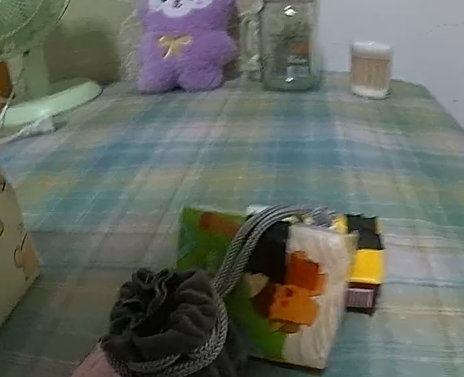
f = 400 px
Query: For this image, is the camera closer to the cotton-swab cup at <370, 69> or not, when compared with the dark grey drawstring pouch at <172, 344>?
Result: No.
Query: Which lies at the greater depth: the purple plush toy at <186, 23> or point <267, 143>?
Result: The purple plush toy at <186, 23>.
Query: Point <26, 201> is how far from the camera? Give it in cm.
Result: 31.2 cm.
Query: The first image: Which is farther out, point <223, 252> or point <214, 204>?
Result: Point <214, 204>.
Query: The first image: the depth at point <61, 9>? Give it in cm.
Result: 48.3 cm.
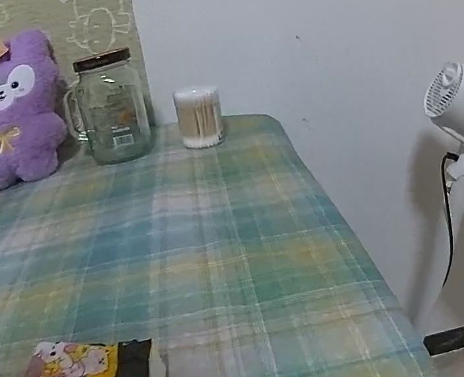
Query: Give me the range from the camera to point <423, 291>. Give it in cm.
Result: 84.3 cm.
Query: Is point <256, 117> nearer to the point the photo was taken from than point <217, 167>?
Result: No.
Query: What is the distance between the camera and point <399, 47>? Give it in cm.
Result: 60.8 cm.
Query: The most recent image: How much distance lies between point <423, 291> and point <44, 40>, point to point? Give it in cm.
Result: 90.2 cm.
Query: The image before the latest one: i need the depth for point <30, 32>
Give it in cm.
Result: 47.5 cm.
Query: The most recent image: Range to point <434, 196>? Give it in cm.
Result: 73.6 cm.
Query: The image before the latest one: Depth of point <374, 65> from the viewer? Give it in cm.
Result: 48.8 cm.
